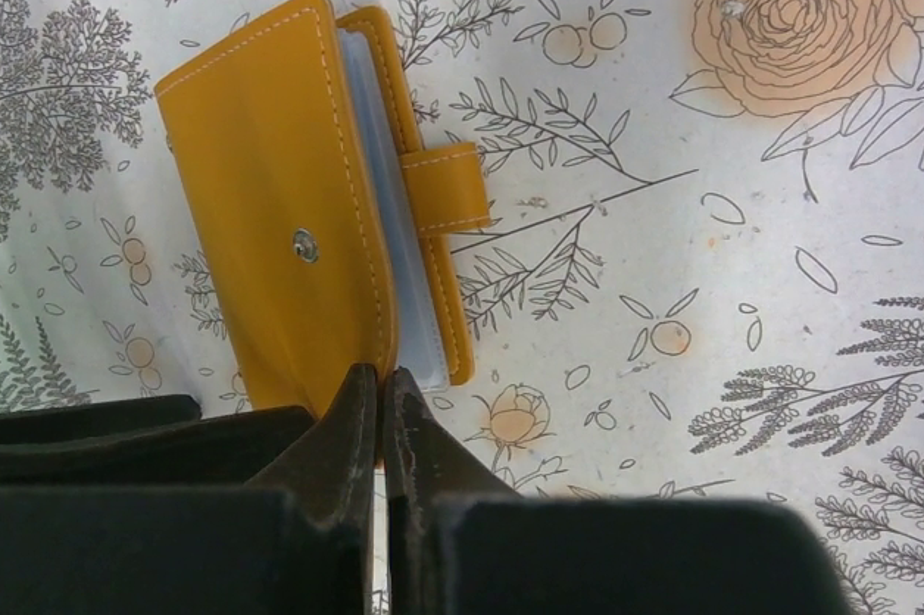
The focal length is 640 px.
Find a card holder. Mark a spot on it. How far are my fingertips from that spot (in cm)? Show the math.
Where the fingertips would meet: pixel (383, 384), depth ≈ 14.9 cm
Card holder: pixel (322, 233), depth ≈ 15.0 cm
Forward = object depth − fingertip depth = 15.0 − 14.9 = 0.1 cm
Right of the fingertips ≈ -1.4 cm
Down from the fingertips ≈ -3.5 cm
Distance = √(forward² + right² + down²) = √(0.1² + (-1.4)² + (-3.5)²) = 3.8 cm
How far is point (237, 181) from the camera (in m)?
0.163
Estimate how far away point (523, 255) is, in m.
0.168
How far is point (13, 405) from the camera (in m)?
0.258
